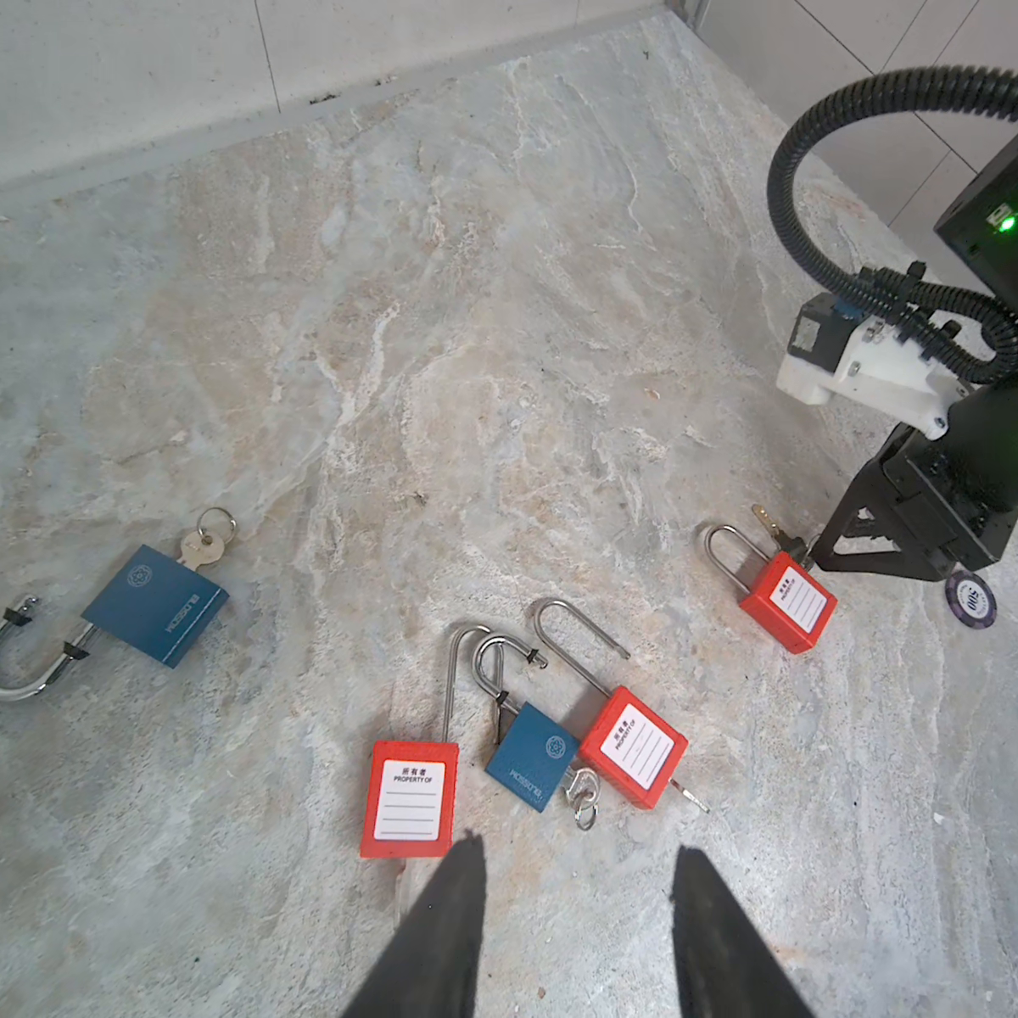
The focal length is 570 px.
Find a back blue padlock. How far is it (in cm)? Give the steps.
Pixel: (159, 602)
Endpoints: (112, 578), (200, 632)
Apparent span = √((200 - 112)² + (632 - 578)²) = 103 px
Actual span ≈ 4.6 cm
Distance = focal length · actual span / apparent span = 570 · 4.6 / 103 = 25.5 cm
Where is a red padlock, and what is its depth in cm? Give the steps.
Pixel: (787, 602)
Endpoints: (742, 609), (790, 556)
Apparent span = √((790 - 742)² + (609 - 556)²) = 72 px
Actual span ≈ 4.3 cm
Distance = focal length · actual span / apparent span = 570 · 4.3 / 72 = 34.0 cm
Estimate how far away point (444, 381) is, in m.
0.362
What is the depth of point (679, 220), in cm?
47.5
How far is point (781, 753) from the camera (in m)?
0.330
